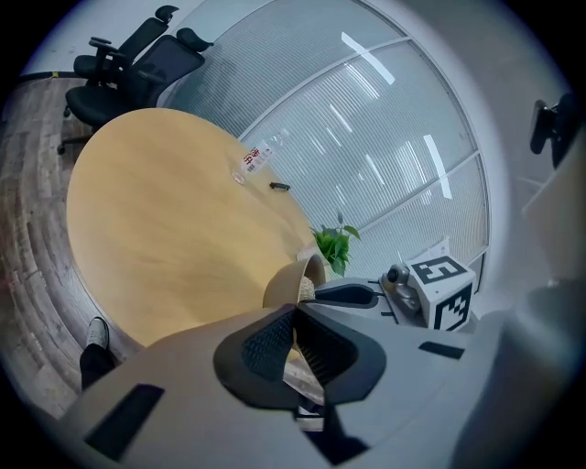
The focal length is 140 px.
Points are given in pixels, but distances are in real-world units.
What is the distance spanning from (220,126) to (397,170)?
1.431 meters

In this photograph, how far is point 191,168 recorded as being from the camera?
29.3 cm

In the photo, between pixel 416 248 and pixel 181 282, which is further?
pixel 416 248

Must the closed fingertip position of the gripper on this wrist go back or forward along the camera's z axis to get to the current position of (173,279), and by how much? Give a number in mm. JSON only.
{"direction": "forward", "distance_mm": 47}

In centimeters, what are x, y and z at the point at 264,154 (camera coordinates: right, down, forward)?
(-8.7, -25.2, 38.8)

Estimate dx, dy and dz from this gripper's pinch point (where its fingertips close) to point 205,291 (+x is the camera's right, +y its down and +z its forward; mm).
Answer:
(-144, 35, 78)

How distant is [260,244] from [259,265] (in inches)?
2.71

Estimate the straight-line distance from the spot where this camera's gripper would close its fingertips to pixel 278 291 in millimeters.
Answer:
23

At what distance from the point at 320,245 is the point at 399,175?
2.911 feet

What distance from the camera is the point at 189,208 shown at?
23.9 cm

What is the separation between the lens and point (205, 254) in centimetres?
22.3

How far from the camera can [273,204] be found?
1.930ft

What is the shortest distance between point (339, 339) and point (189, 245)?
9.81 inches

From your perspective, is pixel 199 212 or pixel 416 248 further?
pixel 416 248

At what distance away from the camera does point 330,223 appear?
39.96 inches

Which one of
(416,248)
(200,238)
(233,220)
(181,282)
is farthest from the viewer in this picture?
(416,248)

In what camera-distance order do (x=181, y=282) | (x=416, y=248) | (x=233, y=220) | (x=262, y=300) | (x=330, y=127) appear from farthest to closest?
(x=416, y=248)
(x=330, y=127)
(x=233, y=220)
(x=262, y=300)
(x=181, y=282)

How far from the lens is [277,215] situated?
0.564m

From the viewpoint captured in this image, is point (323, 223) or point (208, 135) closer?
point (208, 135)

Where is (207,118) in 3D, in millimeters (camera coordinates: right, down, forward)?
(-758, -1047, 898)

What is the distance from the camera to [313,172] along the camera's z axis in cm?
91.1

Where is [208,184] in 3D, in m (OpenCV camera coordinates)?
(-0.219, -0.133, 0.317)

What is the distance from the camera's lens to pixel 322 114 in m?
0.752

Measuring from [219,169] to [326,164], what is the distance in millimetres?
727

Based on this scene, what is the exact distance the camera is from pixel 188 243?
20.5cm

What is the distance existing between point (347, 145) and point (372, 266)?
953mm

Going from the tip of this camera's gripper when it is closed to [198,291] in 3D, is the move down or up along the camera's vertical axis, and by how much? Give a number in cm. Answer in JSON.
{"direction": "down", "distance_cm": 3.2}
